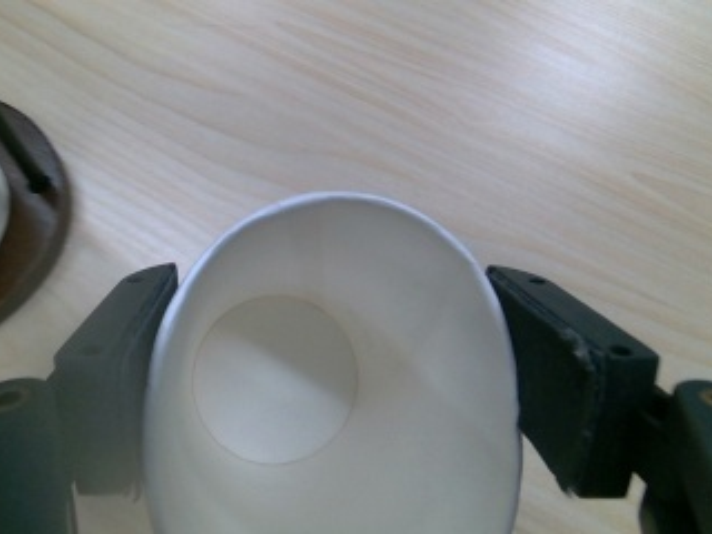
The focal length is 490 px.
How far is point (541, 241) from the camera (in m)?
0.20
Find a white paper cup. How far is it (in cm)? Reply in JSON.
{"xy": [390, 452], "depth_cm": 10.8}
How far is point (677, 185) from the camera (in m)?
0.21
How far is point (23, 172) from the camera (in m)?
0.17
